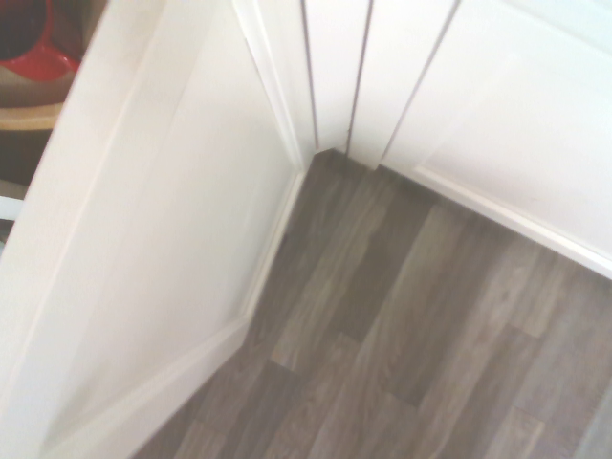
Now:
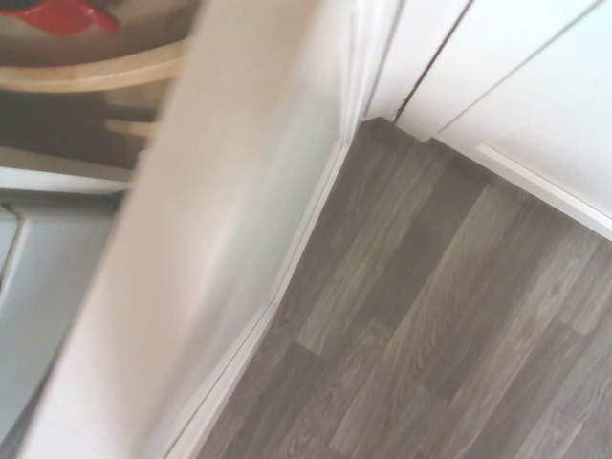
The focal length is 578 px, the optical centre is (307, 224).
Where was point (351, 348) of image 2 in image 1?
[322, 363]
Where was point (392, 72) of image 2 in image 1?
[325, 101]
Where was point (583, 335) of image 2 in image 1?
[535, 337]
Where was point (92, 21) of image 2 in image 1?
[67, 69]
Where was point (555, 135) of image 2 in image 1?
[465, 145]
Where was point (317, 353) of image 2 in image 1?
[291, 369]
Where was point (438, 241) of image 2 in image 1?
[395, 258]
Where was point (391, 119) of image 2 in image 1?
[343, 150]
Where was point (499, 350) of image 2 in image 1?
[459, 356]
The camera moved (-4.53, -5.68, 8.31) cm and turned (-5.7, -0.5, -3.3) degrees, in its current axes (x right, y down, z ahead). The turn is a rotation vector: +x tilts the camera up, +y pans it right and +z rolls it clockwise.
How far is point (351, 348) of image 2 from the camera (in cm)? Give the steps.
Match in image 1: (322, 363)
Lens distortion: small
Without the rotation = (322, 363) rotated by (5.7, 0.5, 3.3) degrees = (320, 304)
Disparity in y = 304 - 348 = -44 px
Pixels from centre = 304 - 224 = 80 px
Depth = (focal length · move down - pixels from centre · move ahead) / disparity = (578 · (-5.68) - 80 · 8.31) / (-44) = (-3283.04 - 664.8) / (-44) = -3947.84 / (-44) = 89.7 cm
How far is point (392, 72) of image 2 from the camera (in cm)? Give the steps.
Match in image 1: (325, 101)
Lens distortion: small
Without the rotation = (325, 101) rotated by (5.7, 0.5, 3.3) degrees = (340, 41)
Disparity in x = 340 - 392 = -52 px
Pixels from centre = 340 - 307 = 33 px
Depth = (focal length · move right - pixels from centre · move ahead) / disparity = (578 · (-4.53) - 33 · 8.31) / (-52) = (-2618.34 - 274.23) / (-52) = -2892.57 / (-52) = 55.6 cm
